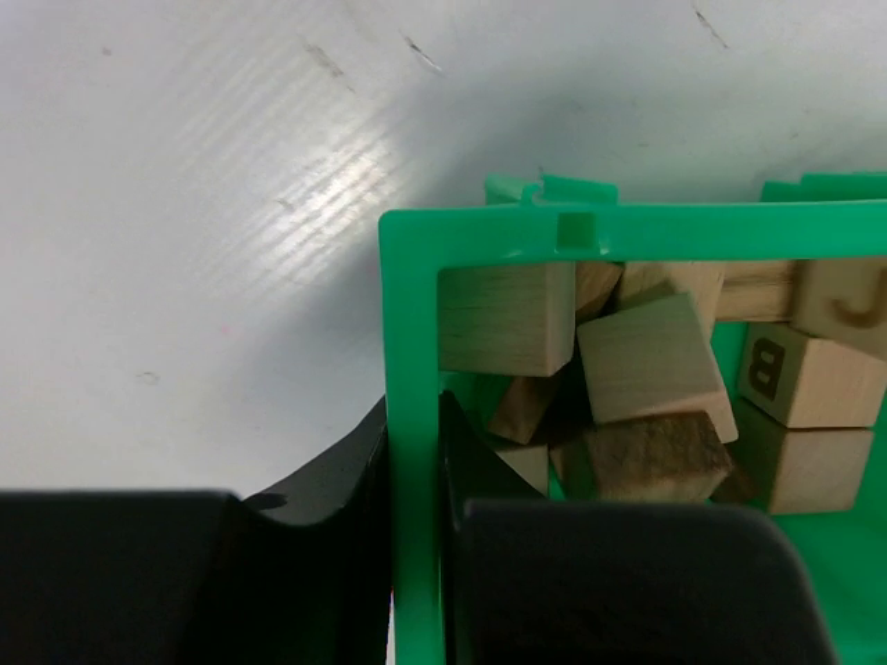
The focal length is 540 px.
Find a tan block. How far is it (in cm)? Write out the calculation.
Location: (811, 381)
Edge pixels: (794, 427), (823, 339)
Apparent size = sqrt((823 - 794)^2 + (427 - 339)^2) = 93 px
Physical size ≈ 2.9 cm
Distance = focal length * physical size / apparent size = 540 * 2.9 / 93 = 16.8 cm
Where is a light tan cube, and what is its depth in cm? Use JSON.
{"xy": [841, 294], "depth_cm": 15.7}
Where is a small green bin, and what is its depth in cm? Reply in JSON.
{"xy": [556, 218], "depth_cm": 9.5}
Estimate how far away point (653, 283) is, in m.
0.158
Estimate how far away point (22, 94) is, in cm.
16.3
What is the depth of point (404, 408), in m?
0.103
